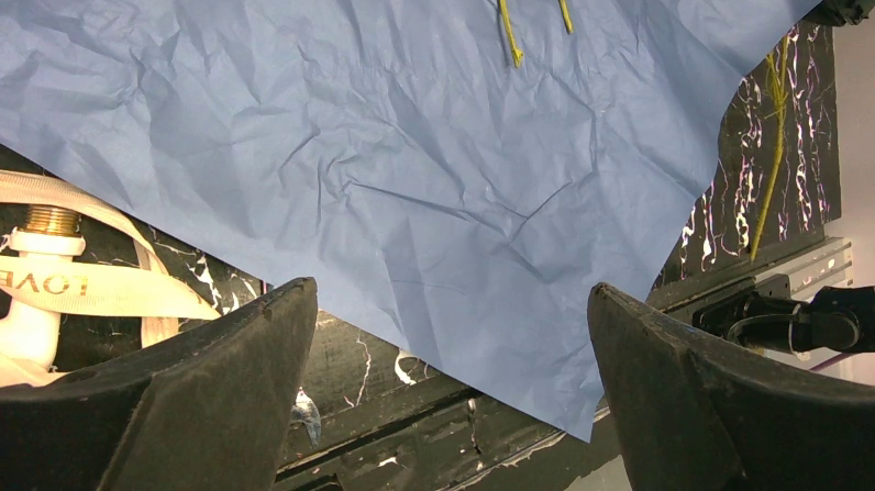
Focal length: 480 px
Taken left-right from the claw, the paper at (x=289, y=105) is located 10.4 centimetres left.
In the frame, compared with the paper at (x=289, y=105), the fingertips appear lower.
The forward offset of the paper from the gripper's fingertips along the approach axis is 17.0 centimetres.
